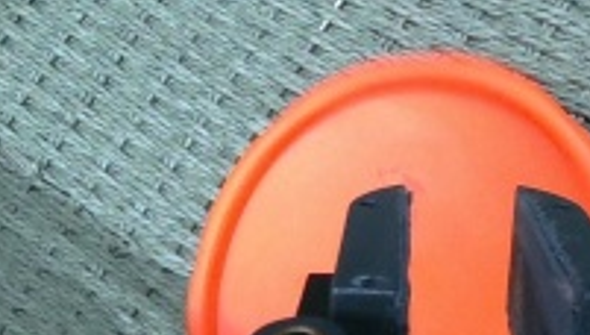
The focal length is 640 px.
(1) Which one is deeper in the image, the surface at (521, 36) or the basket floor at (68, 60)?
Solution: the basket floor at (68, 60)
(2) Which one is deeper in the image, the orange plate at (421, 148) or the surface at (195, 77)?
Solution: the surface at (195, 77)
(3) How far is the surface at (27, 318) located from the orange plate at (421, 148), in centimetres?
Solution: 16.6 cm
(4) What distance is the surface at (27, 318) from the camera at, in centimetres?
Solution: 26.0 cm
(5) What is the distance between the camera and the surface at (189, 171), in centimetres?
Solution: 25.5 cm
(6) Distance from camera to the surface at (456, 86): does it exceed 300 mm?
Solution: no
